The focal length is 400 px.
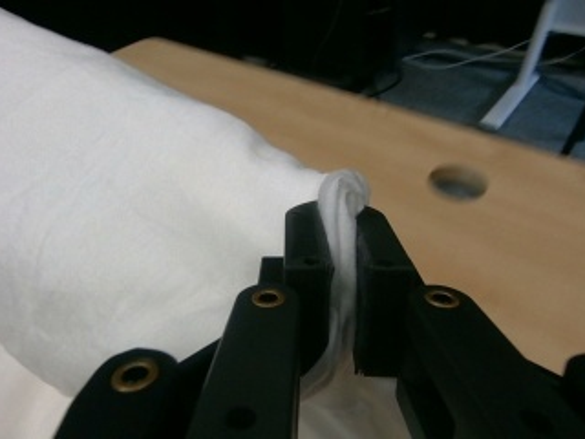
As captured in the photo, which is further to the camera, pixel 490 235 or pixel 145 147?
pixel 490 235

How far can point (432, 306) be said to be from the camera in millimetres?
70

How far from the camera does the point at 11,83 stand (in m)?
0.169

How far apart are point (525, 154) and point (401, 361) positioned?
1.217 ft

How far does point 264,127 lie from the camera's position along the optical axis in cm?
43.7

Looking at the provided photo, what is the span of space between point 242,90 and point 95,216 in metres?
0.408

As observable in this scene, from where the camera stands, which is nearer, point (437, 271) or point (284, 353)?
point (284, 353)

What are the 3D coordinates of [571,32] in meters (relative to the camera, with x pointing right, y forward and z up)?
(1.068, 1.512, 0.719)

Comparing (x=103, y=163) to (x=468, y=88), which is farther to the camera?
(x=468, y=88)

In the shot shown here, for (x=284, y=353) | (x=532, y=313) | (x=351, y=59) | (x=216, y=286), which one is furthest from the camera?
(x=351, y=59)

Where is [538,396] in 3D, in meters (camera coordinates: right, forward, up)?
(0.031, 0.050, -0.022)

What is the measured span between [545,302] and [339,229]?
23.6 cm

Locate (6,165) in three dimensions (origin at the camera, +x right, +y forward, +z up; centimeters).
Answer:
(-10.7, 14.7, 2.0)

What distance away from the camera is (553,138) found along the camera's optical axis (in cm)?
144.1

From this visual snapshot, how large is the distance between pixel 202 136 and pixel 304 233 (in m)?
0.062

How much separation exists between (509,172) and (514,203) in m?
0.043

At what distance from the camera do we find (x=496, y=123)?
1.497m

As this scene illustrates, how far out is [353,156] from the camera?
0.389 m

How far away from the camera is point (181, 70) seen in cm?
56.2

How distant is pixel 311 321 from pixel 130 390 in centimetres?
3.7

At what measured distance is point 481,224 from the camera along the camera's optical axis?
317 mm

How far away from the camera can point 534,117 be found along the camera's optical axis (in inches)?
61.01

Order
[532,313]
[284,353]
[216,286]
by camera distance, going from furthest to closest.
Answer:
[532,313]
[216,286]
[284,353]
